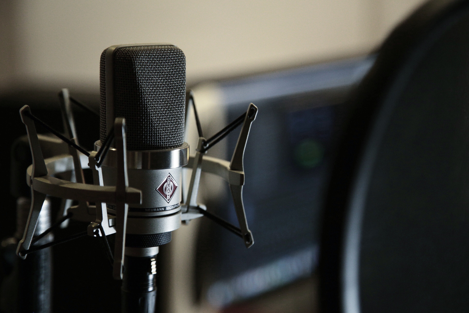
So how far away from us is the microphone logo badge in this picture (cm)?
41.0 centimetres

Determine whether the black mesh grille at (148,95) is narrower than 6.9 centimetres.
yes

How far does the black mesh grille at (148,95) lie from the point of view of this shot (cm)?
40.6 centimetres

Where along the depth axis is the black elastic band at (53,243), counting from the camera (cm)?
41.3 centimetres

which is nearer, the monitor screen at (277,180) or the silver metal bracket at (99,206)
the silver metal bracket

